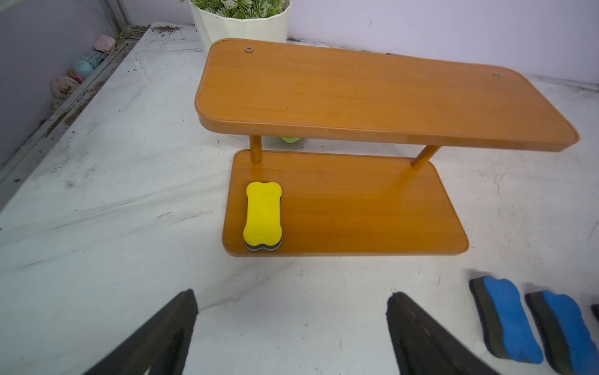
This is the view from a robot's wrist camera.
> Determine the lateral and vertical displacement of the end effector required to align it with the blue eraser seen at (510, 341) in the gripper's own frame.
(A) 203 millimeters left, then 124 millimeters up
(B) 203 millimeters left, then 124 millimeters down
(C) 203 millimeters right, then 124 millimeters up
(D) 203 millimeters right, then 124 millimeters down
D
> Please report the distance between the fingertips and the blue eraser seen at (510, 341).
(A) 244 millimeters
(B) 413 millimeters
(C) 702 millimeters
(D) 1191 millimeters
A
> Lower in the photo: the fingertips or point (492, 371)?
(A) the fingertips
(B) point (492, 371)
B
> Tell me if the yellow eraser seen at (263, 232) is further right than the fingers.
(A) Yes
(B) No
B
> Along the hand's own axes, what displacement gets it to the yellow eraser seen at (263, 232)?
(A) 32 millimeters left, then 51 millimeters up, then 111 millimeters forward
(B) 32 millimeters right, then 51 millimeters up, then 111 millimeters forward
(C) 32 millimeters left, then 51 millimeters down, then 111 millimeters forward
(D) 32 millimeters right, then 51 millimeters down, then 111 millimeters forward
C
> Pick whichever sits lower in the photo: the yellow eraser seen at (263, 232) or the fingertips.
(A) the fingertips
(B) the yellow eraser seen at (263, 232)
A
